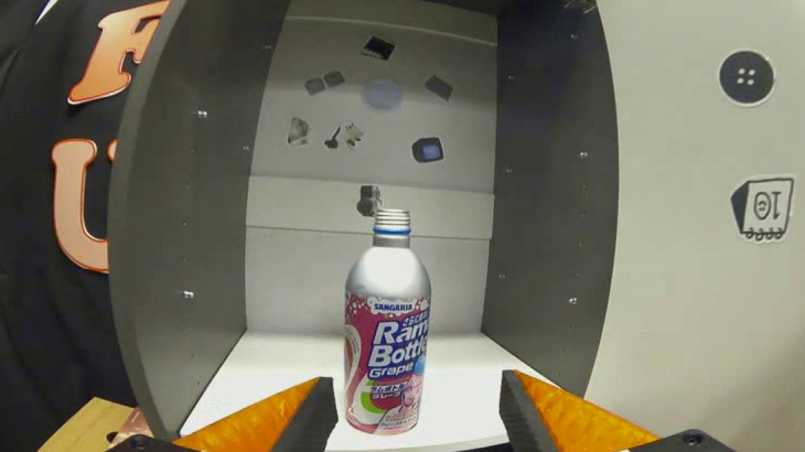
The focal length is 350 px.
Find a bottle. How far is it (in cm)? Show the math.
Pixel: (388, 340)
Edge pixels: (344, 320), (429, 323)
Apparent size = √((429 − 344)² + (323 − 320)²) = 85 px
Actual size ≈ 6.0 cm
Distance from the camera = focal length × actual size ÷ apparent size = 350 × 6.0 ÷ 85 = 24.7 cm
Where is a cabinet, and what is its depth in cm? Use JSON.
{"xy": [186, 185], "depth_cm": 23.9}
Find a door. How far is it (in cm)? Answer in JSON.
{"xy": [705, 283], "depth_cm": 15.9}
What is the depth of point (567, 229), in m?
0.33
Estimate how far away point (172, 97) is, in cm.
18.9
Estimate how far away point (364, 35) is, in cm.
46.5
